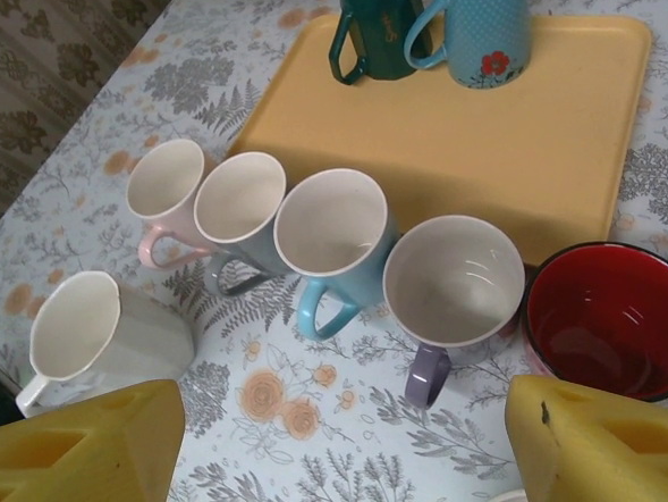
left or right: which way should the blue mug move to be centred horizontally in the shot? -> Left.
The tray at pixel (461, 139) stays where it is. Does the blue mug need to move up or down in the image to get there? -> Down.
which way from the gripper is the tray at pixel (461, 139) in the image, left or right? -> Right.
